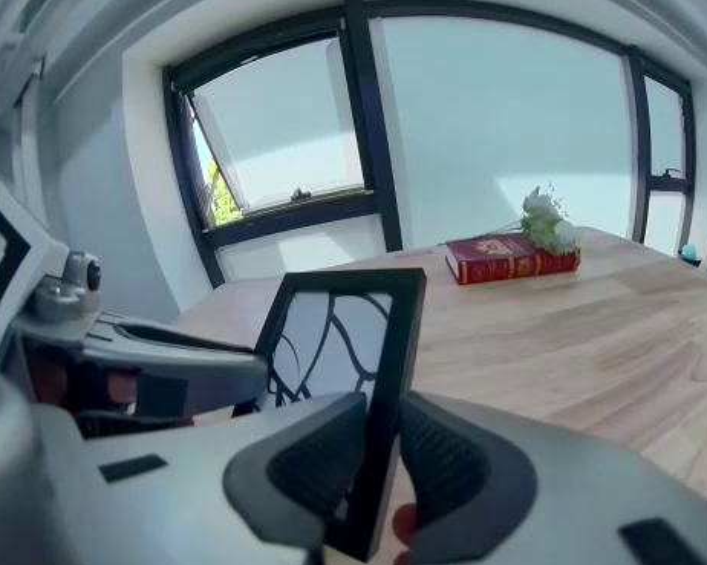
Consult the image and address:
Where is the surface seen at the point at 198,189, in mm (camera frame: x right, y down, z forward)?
(-759, -443, 979)

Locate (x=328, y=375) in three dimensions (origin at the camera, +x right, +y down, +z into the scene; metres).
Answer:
(-0.015, 0.055, 0.131)

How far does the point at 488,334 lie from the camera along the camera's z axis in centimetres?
28.7

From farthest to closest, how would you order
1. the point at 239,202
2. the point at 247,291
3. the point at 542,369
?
the point at 239,202 → the point at 247,291 → the point at 542,369

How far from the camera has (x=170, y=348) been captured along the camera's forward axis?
0.093m

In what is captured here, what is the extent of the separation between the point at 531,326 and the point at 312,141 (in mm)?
1222

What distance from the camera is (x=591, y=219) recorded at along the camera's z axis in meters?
0.920

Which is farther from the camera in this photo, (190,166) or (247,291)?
(190,166)

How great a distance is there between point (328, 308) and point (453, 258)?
1.260 ft

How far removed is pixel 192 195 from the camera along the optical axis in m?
0.961

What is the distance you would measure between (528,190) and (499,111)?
0.417m

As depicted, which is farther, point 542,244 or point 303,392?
point 542,244

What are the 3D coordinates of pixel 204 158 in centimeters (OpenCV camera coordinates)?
(-81.0, -65.0, 105.0)

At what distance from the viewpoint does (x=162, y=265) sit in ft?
2.684

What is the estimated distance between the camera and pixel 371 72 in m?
0.711

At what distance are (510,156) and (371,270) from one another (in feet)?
3.884

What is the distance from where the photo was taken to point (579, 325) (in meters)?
0.239

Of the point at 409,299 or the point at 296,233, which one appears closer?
the point at 409,299

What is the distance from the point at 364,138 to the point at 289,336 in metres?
0.923

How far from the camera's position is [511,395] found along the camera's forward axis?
19.5 cm

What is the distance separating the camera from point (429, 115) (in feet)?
2.755

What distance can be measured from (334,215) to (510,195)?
2.827ft

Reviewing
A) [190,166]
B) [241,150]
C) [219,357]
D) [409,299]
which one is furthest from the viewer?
[241,150]
